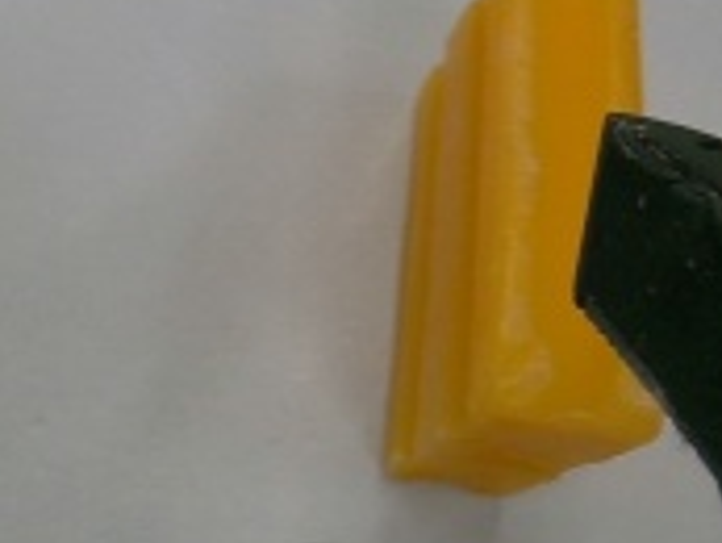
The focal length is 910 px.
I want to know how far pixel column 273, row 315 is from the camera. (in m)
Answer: 0.221 m.
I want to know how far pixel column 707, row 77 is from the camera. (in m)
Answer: 0.283 m.
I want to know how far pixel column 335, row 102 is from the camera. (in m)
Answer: 0.249 m.
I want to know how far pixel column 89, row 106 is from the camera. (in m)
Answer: 0.231 m.
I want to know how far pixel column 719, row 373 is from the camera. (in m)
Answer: 0.092 m.
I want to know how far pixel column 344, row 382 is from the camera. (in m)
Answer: 0.218 m.
